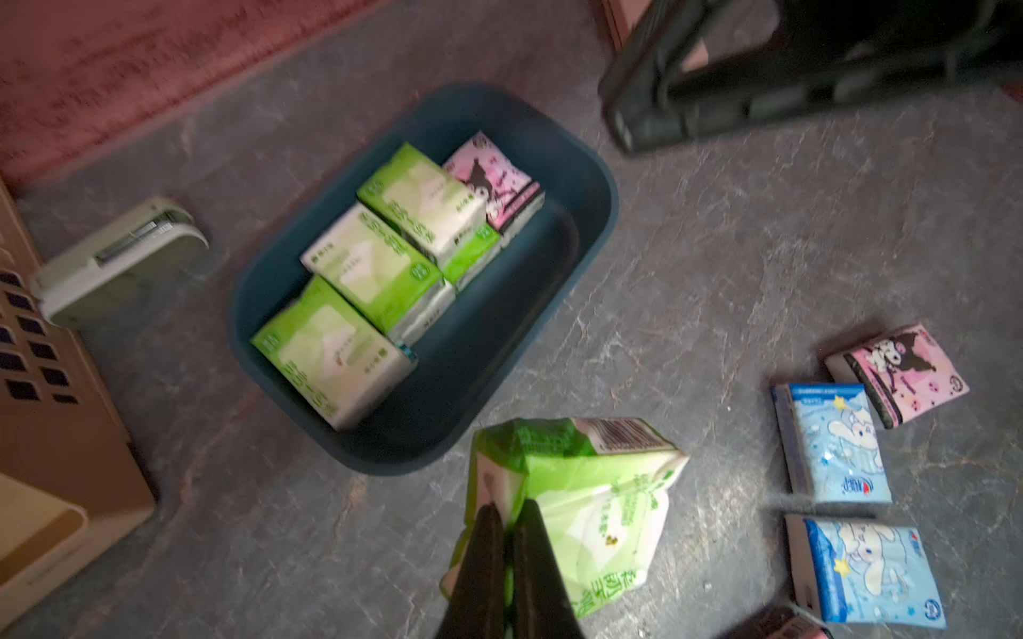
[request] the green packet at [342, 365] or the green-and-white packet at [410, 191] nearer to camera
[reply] the green packet
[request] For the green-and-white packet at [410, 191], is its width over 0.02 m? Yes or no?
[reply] yes
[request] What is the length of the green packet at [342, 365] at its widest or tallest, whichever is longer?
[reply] 0.075 m
